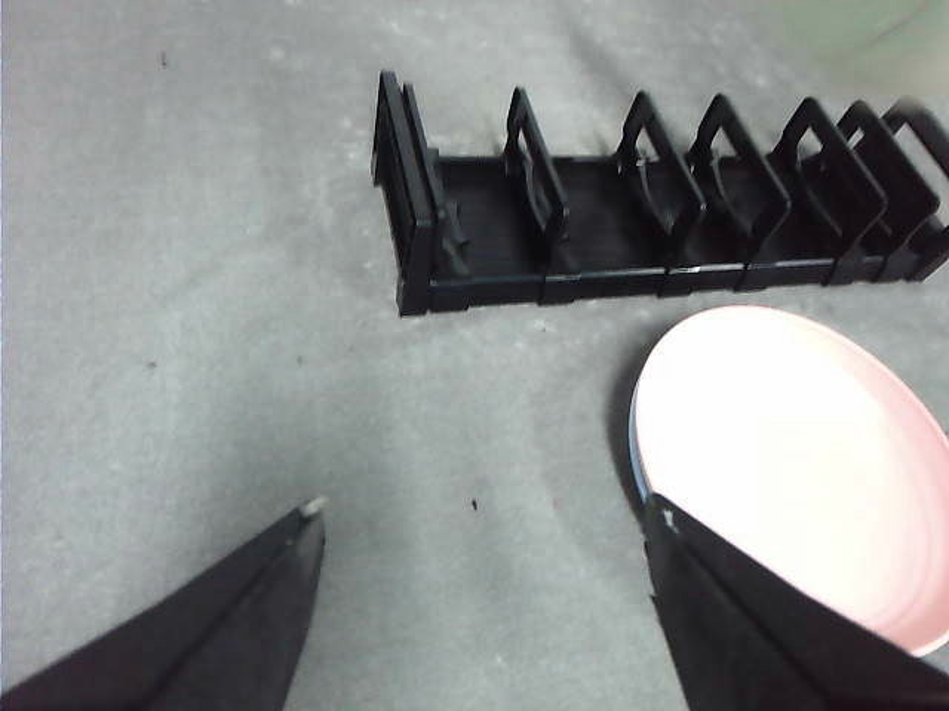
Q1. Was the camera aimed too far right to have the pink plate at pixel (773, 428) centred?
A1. no

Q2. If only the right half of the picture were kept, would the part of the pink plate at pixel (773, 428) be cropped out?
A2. no

